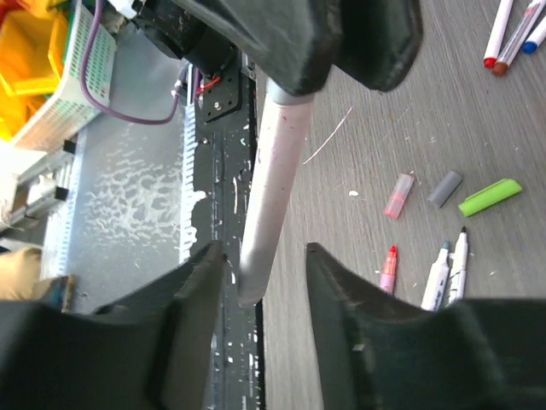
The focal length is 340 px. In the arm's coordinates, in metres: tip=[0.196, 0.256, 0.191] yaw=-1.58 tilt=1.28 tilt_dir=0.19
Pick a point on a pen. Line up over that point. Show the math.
Pen: at (457, 277)
Spot straight below the gripper: (380, 288)
Offset right in the image ≈ 0.062 m
Offset up in the image ≈ 0.004 m
Image right, in the arm's axes = (cos(yaw), sin(yaw)) = (cos(-1.58), sin(-1.58)) = (-0.009, -1.000)
Image up, in the arm's axes = (-sin(yaw), cos(yaw)) = (1.000, -0.009)
Move = offset right × image right + offset up × image up = 0.062 × (-0.009, -1.000) + 0.004 × (1.000, -0.009) = (0.003, -0.062) m
Target = tip + move = (0.196, 0.256) + (0.003, -0.062) = (0.199, 0.194) m
Distance to move = √(0.003² + (-0.062)²) = 0.062 m
Lined up before moving (within 0.02 m)? 0.062 ≥ 0.02, so no
